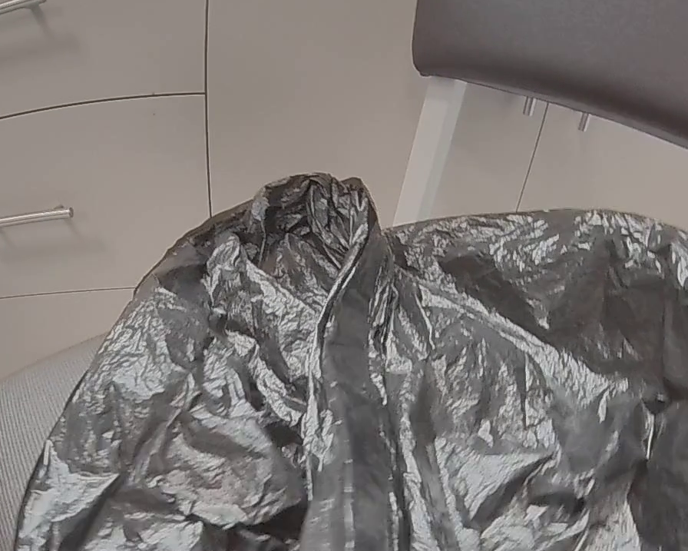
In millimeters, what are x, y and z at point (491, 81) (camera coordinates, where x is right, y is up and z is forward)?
(118, 165, 321)

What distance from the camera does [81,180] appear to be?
408 mm

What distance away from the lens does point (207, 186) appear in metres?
0.442

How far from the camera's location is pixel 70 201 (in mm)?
415

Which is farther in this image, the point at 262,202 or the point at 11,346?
the point at 11,346

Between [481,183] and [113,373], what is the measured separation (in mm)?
447

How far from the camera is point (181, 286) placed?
7.42 inches

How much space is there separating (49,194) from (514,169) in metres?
0.538

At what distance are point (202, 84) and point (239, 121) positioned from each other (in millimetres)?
53

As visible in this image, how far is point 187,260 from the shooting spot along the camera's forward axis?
0.675 feet

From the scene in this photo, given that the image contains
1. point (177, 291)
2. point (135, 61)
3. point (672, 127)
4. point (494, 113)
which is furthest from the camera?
point (494, 113)

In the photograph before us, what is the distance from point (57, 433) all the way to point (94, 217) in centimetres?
36.6

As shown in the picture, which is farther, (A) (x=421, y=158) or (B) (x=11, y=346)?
(B) (x=11, y=346)

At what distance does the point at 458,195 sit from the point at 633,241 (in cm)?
34.1

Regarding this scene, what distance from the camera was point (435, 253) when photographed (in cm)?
22.5

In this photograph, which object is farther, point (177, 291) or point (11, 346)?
point (11, 346)

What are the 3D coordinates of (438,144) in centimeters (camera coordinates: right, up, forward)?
(8.4, 12.0, 36.4)

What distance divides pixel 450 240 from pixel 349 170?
25.9cm

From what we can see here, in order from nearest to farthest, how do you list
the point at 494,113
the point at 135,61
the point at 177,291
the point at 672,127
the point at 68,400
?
the point at 68,400, the point at 177,291, the point at 672,127, the point at 135,61, the point at 494,113

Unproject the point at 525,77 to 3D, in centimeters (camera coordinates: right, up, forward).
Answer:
(13.6, 15.9, 29.3)

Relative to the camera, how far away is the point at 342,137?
1.455 ft

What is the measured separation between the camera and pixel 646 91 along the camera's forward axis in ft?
0.746

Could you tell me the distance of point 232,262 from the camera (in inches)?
7.95
